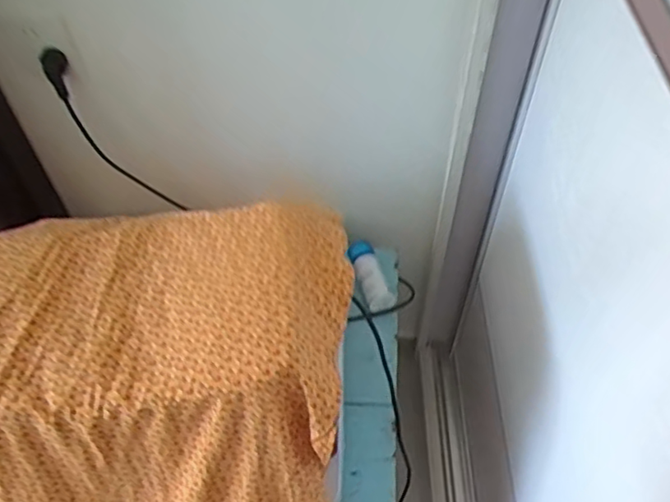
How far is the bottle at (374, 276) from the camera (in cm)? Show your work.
Edge pixels: (353, 242), (385, 310)
Physical size ≈ 13.2 cm
Apparent size = √((385 − 353)² + (310 − 242)²) = 75 px
Focal length ≈ 600 px
Distance from the camera = focal length × physical size ÷ apparent size = 600 × 13.2 ÷ 75 = 105.6 cm
